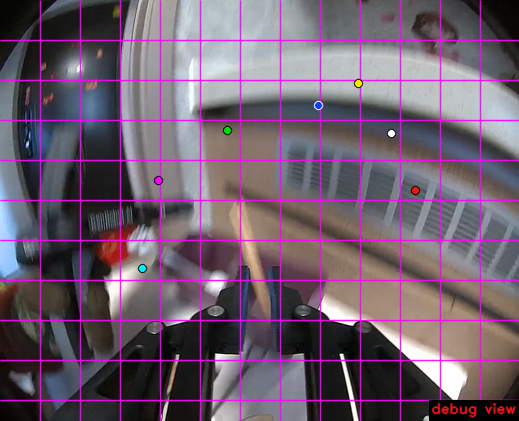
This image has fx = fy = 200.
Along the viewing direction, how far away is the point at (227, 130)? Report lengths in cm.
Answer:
It's roughly 35.3cm from the lens.
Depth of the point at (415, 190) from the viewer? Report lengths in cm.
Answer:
The depth is 16.7cm.
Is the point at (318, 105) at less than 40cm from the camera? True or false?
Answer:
true
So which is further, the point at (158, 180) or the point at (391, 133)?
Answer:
the point at (158, 180)
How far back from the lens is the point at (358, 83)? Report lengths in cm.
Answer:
About 14.7cm from the camera.
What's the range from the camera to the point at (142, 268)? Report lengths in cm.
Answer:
Estimated at 33.3cm.
